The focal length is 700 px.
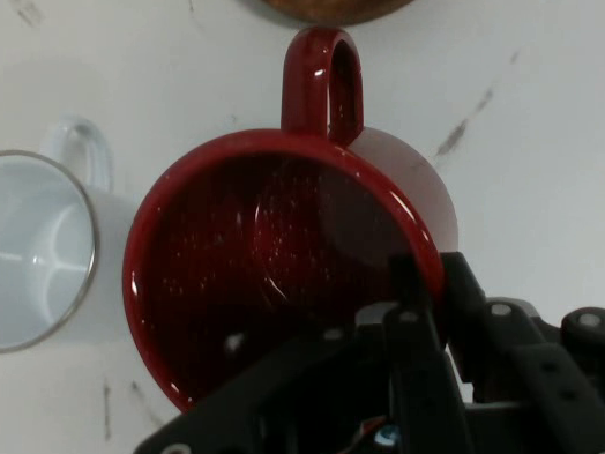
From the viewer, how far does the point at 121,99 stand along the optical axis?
0.380 metres

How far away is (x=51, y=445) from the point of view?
1.174 feet

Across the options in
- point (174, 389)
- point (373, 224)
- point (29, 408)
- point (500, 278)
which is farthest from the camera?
point (29, 408)

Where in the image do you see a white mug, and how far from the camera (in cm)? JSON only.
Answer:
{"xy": [17, 248], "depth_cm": 36.0}

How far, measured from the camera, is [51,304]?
366mm

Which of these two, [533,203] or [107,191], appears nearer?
[533,203]

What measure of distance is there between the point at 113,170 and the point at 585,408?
310mm

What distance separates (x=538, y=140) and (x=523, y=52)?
0.045 meters

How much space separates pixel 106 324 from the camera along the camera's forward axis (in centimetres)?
34.9

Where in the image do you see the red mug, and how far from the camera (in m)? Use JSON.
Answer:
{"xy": [261, 260], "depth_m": 0.253}

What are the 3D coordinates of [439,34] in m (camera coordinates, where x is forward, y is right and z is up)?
(0.347, 0.068, 0.097)

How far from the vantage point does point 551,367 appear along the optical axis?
12.0 centimetres

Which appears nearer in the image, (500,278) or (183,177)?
(183,177)

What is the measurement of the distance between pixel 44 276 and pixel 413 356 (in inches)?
11.30

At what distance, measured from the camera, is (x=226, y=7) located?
0.375 metres

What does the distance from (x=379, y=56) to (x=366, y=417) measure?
9.47 inches

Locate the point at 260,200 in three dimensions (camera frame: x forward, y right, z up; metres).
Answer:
(0.248, -0.015, 0.009)

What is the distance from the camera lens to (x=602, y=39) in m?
0.329

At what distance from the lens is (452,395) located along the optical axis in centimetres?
11.2
